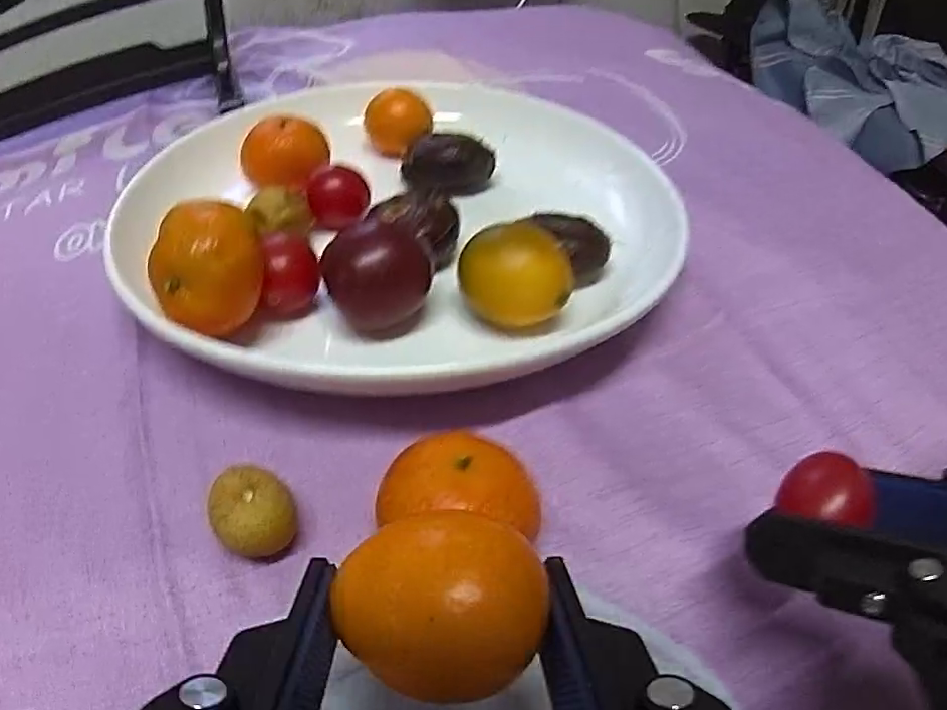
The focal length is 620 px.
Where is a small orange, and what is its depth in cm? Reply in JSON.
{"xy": [440, 600], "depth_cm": 9.6}
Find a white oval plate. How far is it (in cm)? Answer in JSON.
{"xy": [562, 160], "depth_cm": 31.5}
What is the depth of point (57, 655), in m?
0.15
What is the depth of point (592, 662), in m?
0.09
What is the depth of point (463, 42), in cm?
44.9
